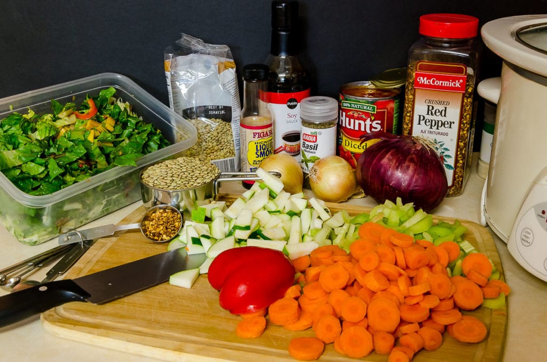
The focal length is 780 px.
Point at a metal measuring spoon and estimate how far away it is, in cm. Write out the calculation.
Pixel: (114, 228)
Edges: (59, 241), (181, 217)
Size in the image = sqrt((181 - 59)^2 + (241 - 217)^2) = 124 px
Actual size ≈ 12.9 cm
Distance from the camera = focal length * actual size / size in the image = 780 * 12.9 / 124 = 81.1 cm
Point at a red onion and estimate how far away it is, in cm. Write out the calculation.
Pixel: (401, 171)
Edges: (362, 154), (447, 189)
Size in the image = sqrt((447 - 362)^2 + (189 - 154)^2) = 92 px
Actual size ≈ 9.8 cm
Distance from the camera = focal length * actual size / size in the image = 780 * 9.8 / 92 = 83.1 cm
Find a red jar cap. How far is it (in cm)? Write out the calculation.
Pixel: (448, 25)
Edges: (419, 24), (478, 26)
Size in the image = sqrt((478 - 419)^2 + (26 - 24)^2) = 59 px
Actual size ≈ 6.1 cm
Distance from the camera = focal length * actual size / size in the image = 780 * 6.1 / 59 = 80.6 cm
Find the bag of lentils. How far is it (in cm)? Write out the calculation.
Pixel: (206, 97)
Edges: (186, 34), (228, 171)
Size in the image = sqrt((228 - 186)^2 + (171 - 34)^2) = 143 px
Actual size ≈ 17.1 cm
Distance from the camera = focal length * actual size / size in the image = 780 * 17.1 / 143 = 93.3 cm
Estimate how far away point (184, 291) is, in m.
0.74
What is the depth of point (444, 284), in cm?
69.1
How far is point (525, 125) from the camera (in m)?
0.72
